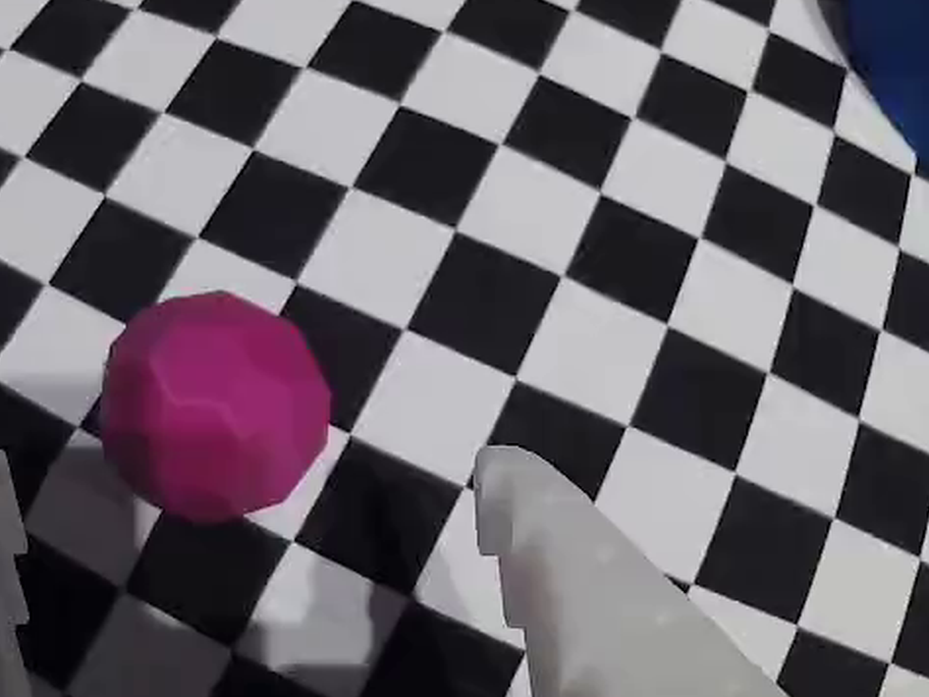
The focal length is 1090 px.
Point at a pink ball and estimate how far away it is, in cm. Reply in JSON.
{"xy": [217, 399], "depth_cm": 14.2}
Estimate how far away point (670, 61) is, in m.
0.21
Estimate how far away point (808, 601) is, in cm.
15.8
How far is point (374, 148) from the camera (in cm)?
19.7
